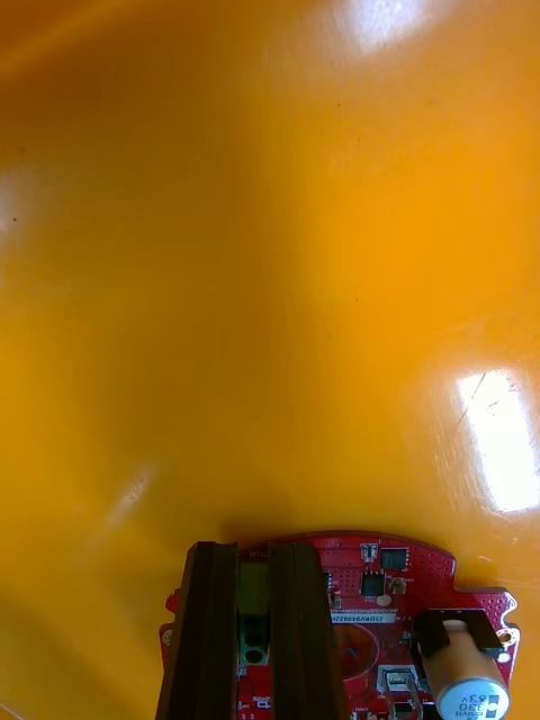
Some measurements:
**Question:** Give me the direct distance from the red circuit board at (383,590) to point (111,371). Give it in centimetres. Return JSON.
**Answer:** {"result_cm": 8.4}

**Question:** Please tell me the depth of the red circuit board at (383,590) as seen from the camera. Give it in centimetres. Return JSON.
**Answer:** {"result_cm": 10.8}

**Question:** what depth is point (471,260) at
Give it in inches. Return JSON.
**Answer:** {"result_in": 2.9}

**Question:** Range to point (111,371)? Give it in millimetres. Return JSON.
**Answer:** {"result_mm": 85}

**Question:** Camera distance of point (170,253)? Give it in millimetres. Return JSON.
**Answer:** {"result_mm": 74}

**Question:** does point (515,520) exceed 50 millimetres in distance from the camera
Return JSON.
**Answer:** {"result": true}

